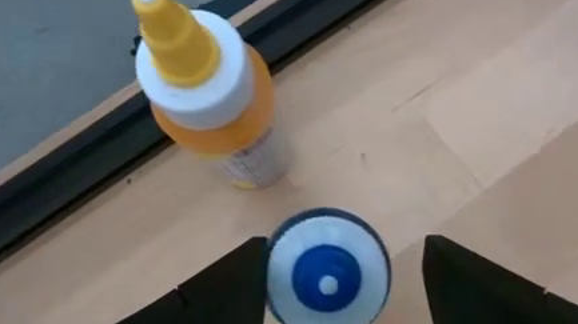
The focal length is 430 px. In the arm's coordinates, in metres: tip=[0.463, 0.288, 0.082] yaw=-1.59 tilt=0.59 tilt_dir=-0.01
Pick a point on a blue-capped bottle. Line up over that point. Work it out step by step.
Blue-capped bottle: at (327, 275)
Spot straight below the gripper: (349, 259)
Error right in the picture ≈ -0.006 m
Error up in the picture ≈ -0.004 m
Picture right, in the arm's axes = (cos(yaw), sin(yaw)) = (cos(-1.59), sin(-1.59)) = (-0.019, -1.000)
Picture up, in the arm's axes = (-sin(yaw), cos(yaw)) = (1.000, -0.019)
Move = error right * picture right + error up * picture up = -0.006 * (-0.019, -1.000) + (-0.004) * (1.000, -0.019) = (-0.004, 0.006) m
Goal = tip + move = (0.463, 0.288) + (-0.004, 0.006) = (0.459, 0.294) m
Length of the move = sqrt((-0.004)^2 + 0.006^2) = 0.007 m
Lined up before moving (within 0.02 m)? 0.007 < 0.02, so yes
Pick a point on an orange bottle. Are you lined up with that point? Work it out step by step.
Orange bottle: at (207, 84)
Spot straight below the gripper: (349, 259)
Error right in the picture ≈ -0.034 m
Error up in the picture ≈ 0.038 m
Picture right, in the arm's axes = (cos(yaw), sin(yaw)) = (cos(-1.59), sin(-1.59)) = (-0.019, -1.000)
Picture up, in the arm's axes = (-sin(yaw), cos(yaw)) = (1.000, -0.019)
Move = error right * picture right + error up * picture up = -0.034 * (-0.019, -1.000) + 0.038 * (1.000, -0.019) = (0.039, 0.033) m
Goal = tip + move = (0.463, 0.288) + (0.039, 0.033) = (0.502, 0.321) m
Length of the move = sqrt(0.039^2 + 0.033^2) = 0.051 m
Lined up (within 0.02 m)? 0.051 >= 0.02, so no
